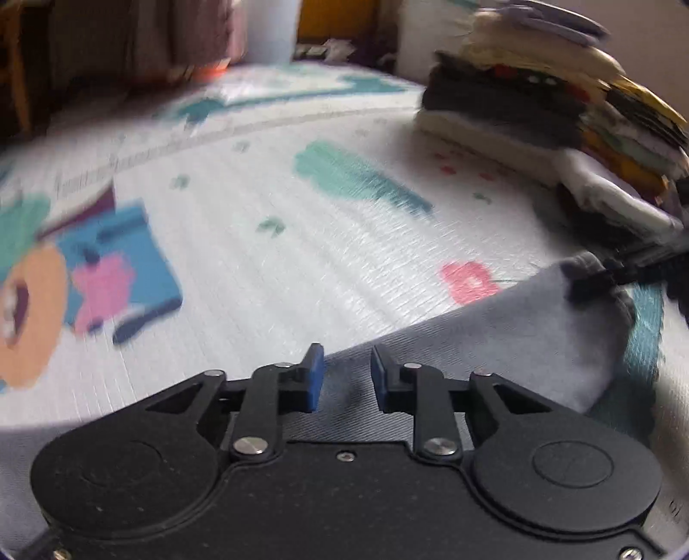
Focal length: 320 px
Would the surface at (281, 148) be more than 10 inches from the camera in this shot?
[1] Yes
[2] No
1
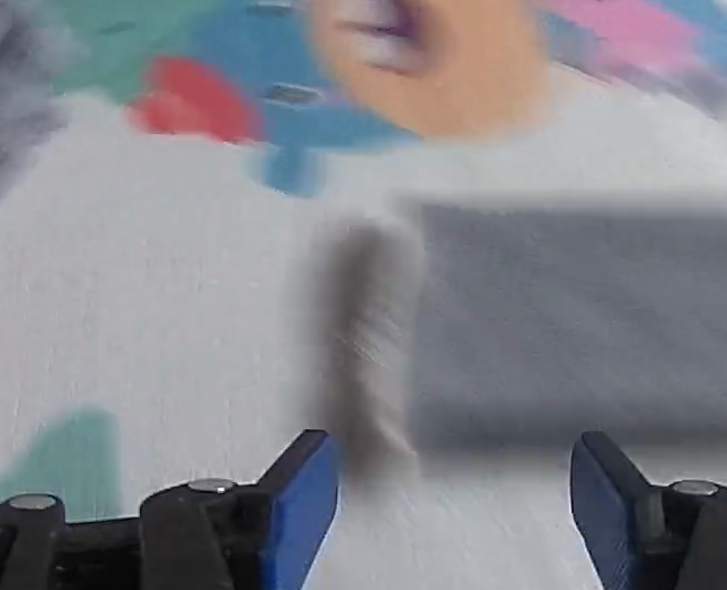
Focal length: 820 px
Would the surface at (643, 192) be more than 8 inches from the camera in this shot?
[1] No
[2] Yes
2
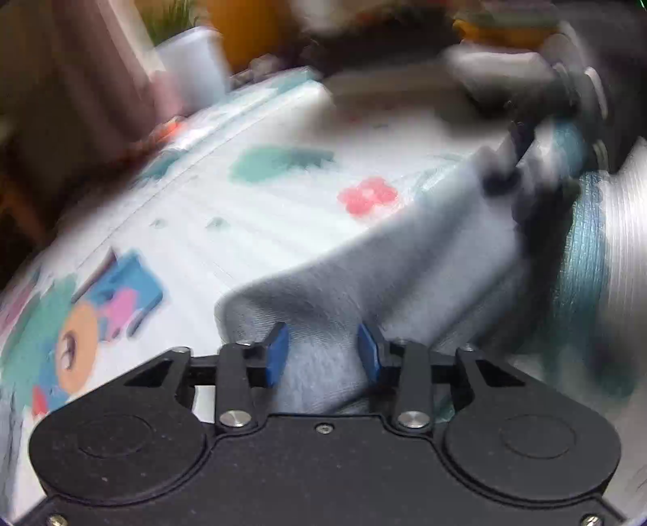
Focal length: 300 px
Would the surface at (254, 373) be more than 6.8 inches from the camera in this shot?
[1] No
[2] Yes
1
